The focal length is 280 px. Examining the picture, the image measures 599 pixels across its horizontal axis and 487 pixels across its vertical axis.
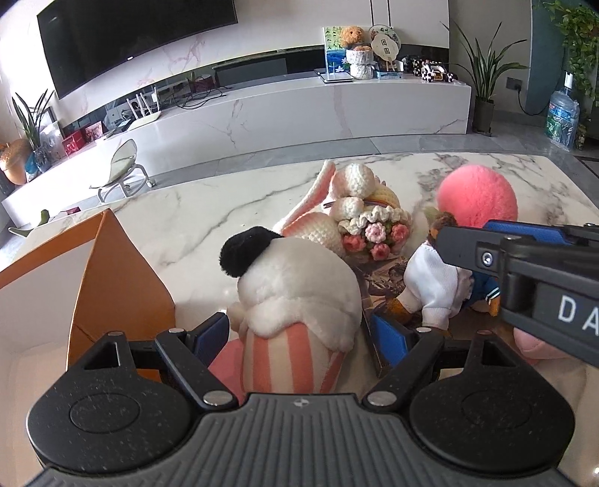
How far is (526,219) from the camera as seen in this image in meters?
0.261

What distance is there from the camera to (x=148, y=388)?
0.059 m

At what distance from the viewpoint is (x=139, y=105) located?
1240mm

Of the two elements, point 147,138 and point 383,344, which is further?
point 147,138

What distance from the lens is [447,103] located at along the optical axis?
1193 millimetres

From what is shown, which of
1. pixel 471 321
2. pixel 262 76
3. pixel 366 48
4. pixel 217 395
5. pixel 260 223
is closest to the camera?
pixel 217 395

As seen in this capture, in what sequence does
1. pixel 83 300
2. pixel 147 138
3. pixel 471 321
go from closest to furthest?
pixel 83 300
pixel 471 321
pixel 147 138

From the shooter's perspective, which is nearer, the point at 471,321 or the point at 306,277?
the point at 306,277

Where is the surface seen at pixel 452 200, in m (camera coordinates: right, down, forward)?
(0.135, -0.045, 0.222)

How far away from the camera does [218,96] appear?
4.167ft

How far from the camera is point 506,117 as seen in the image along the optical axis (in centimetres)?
145.6

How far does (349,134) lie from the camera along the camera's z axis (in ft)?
4.362

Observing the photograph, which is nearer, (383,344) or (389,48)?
(383,344)

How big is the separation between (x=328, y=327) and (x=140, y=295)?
0.137 m

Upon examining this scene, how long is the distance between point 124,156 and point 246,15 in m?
0.948

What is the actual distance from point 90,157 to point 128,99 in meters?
0.410

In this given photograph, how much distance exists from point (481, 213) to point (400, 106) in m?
1.286

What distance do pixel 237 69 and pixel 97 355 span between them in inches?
63.17

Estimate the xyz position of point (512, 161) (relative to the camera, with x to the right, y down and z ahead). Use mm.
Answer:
(359, -151, 356)

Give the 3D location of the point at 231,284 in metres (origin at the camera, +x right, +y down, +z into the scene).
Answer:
(-0.065, 0.031, 0.253)

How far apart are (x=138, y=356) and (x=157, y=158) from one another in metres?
1.518

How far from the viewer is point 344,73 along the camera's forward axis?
1.267m

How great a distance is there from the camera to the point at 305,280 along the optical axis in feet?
0.462
